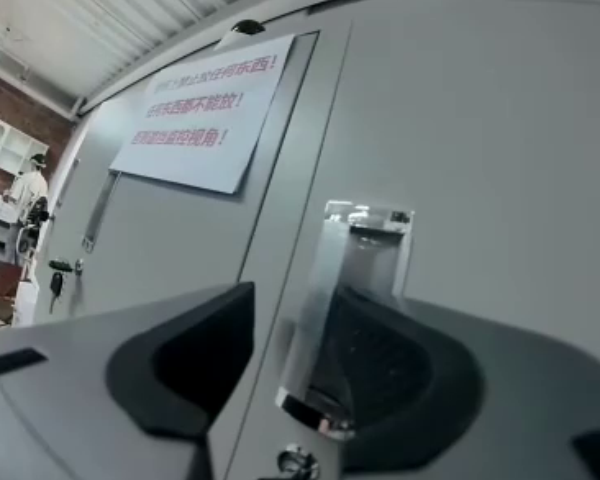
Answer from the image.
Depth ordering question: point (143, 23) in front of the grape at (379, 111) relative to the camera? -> This photo doesn't show any grape.
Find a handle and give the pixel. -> (354, 274)
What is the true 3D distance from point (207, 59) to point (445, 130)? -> around 25.2cm
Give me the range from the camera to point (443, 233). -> around 9.6cm
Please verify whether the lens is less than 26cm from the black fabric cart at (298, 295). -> The camera can't see the black fabric cart from here.
